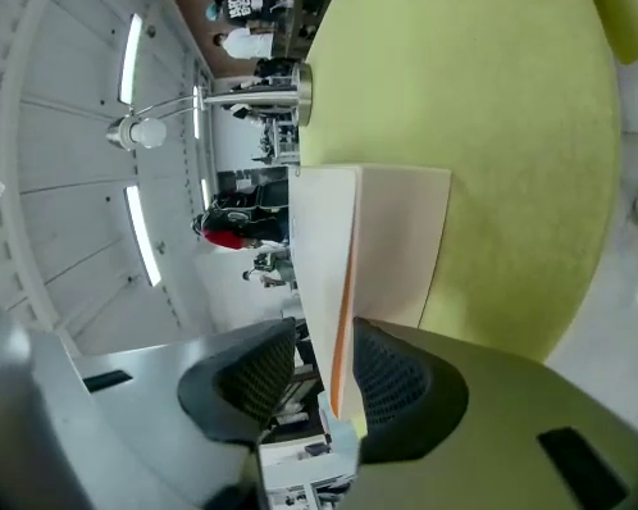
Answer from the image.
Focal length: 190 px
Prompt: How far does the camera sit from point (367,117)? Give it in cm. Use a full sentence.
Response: The distance from the camera to point (367,117) is 16.0 cm.

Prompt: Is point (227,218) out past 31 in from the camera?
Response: yes

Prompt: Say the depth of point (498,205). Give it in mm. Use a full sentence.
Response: Measured from the camera, point (498,205) is 69 mm away.

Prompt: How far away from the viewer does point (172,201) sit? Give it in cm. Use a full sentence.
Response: The estimated depth of point (172,201) from the camera is 324.2 cm.

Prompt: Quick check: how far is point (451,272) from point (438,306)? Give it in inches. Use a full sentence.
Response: Between point (451,272) and point (438,306), the distance is 1.1 in.

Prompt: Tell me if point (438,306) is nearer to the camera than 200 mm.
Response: yes

